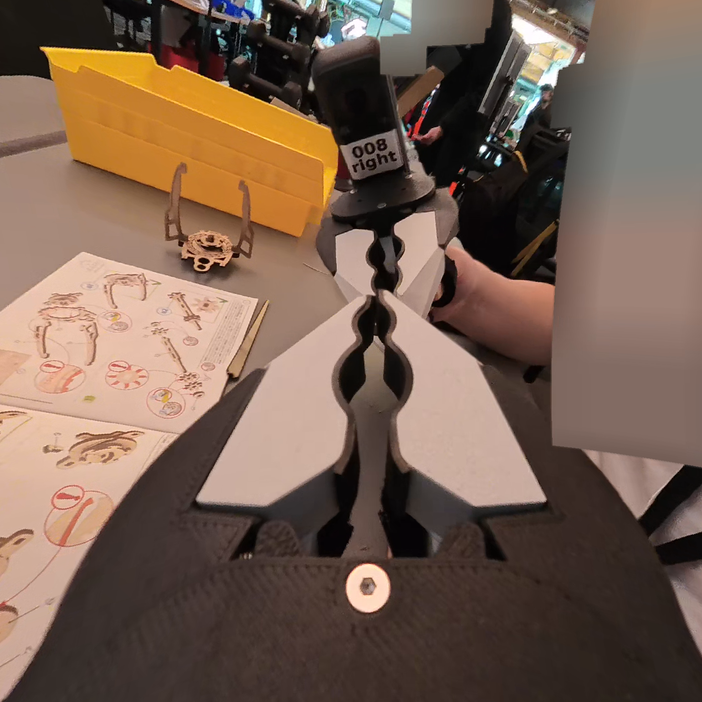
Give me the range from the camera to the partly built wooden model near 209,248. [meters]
Its depth is about 0.360 m.
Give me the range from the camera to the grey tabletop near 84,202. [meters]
Its depth is about 0.373 m.
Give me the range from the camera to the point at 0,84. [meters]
Its depth is about 0.525 m.
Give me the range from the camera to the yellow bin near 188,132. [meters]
Its depth is about 0.393 m.
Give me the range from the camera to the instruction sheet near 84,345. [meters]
Its depth is about 0.248 m.
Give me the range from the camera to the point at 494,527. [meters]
Its depth is about 0.061 m.
